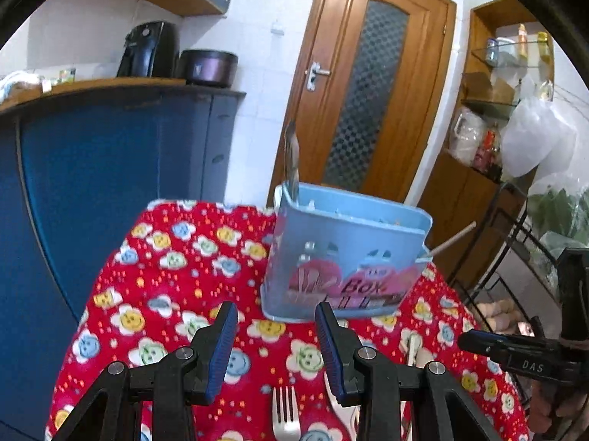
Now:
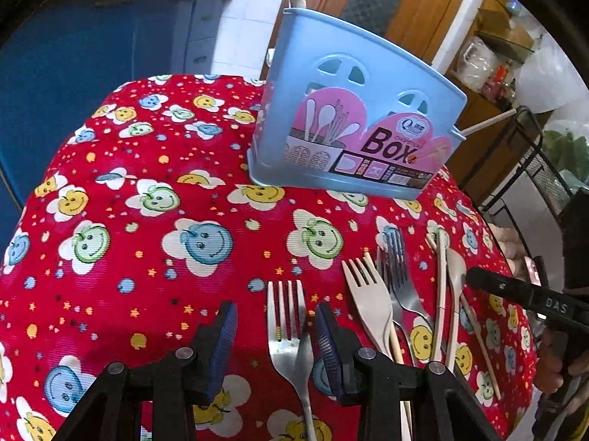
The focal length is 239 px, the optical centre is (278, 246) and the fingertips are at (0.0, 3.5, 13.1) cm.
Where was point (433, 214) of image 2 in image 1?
[408, 323]
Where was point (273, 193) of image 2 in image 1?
[277, 329]
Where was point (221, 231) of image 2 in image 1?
[243, 356]
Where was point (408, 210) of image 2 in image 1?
[383, 326]
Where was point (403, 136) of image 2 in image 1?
[371, 279]
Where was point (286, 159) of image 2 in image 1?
[286, 303]
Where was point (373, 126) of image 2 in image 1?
[346, 278]
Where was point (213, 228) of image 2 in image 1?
[238, 354]
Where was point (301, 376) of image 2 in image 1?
out of view
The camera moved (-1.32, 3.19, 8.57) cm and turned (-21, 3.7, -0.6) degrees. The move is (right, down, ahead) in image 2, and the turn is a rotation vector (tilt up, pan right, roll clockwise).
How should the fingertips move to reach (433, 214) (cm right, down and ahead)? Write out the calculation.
Match in image 1: (408, 323)
Lens distortion: too large to triangulate
Depth by eye: about 21.3 cm
Right of the camera: about 16.5 cm
Down from the camera: about -3.4 cm
Offset = (right, down, depth) - fingertips = (16.5, -3.4, 21.3) - (0.0, 3.5, 13.1) = (16.5, -6.9, 8.2) cm
If I closed now, would that point be between the fingertips? no
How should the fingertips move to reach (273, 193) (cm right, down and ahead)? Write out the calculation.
Match in image 1: (277, 329)
Lens distortion: too large to triangulate
Depth by eye: about 16.5 cm
Right of the camera = (x - centre x) * depth / focal length = (273 - 278) * 16.5 / 239 = -0.3 cm
Down from the camera = (y - centre y) * depth / focal length = (193 - 246) * 16.5 / 239 = -3.7 cm
Offset = (right, down, depth) - fingertips = (-0.3, -3.7, 16.5) - (0.0, 3.5, 13.1) = (-0.3, -7.2, 3.4) cm
If I closed now, would that point be between the fingertips? no
